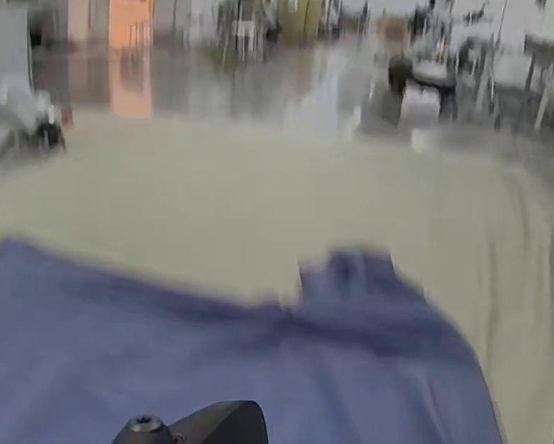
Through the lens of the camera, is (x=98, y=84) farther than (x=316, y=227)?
Yes

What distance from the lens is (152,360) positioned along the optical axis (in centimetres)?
39.2

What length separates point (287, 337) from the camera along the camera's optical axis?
41.8 centimetres

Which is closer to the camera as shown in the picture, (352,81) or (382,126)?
(382,126)

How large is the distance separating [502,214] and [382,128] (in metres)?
2.388

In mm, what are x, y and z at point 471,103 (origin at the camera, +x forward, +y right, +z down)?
(3652, 1916, -1232)

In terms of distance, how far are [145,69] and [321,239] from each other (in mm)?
4968

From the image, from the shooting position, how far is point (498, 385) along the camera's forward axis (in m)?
0.339

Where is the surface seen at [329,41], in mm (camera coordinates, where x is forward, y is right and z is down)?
(6751, 770, -3185)

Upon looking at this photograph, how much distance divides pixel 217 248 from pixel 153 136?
0.517 m

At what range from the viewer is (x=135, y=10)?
21.281 ft

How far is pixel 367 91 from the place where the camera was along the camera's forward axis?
399.4cm

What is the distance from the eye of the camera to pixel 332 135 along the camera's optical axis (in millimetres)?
996

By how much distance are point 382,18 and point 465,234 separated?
689.1 centimetres

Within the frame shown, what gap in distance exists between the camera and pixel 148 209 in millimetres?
657

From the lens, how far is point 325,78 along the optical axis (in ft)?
14.490

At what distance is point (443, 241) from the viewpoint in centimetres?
57.5

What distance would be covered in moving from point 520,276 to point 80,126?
3.600 feet

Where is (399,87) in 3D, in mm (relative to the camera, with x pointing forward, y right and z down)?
(3722, 1145, -1340)

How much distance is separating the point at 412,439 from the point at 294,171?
22.72 inches

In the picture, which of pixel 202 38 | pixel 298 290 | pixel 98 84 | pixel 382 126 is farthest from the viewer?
pixel 202 38

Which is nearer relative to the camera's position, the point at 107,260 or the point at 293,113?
the point at 107,260

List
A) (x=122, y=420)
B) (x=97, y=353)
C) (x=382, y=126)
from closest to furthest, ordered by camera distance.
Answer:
1. (x=122, y=420)
2. (x=97, y=353)
3. (x=382, y=126)
